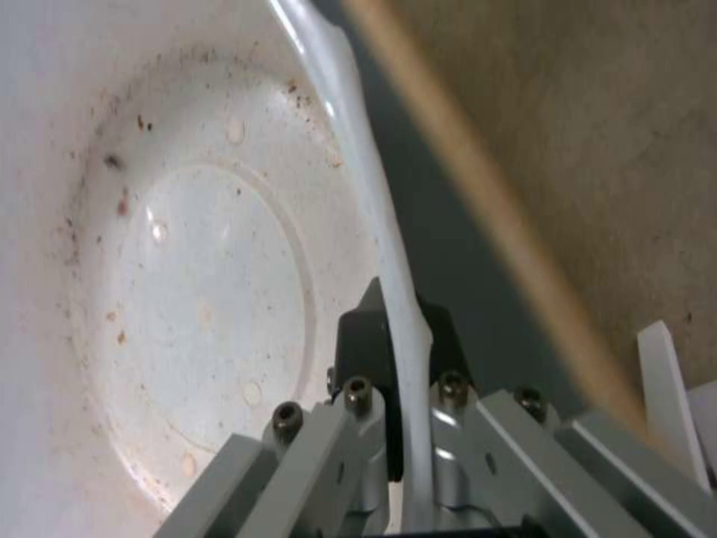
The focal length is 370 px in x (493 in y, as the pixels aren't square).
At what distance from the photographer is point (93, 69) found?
0.164 metres

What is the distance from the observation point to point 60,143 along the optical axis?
0.571 ft

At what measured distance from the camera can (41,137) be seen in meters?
0.169

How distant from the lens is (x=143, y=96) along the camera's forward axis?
0.176 meters

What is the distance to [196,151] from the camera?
0.183 meters

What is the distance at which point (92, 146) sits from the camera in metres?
0.181

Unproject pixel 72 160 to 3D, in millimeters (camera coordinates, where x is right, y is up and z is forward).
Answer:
(-144, 42, 180)

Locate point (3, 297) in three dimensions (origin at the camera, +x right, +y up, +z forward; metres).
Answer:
(-0.173, -0.009, 0.175)

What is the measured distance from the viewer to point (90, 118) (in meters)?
0.175

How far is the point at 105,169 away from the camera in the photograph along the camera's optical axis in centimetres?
18.7

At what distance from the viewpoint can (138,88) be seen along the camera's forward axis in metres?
0.173
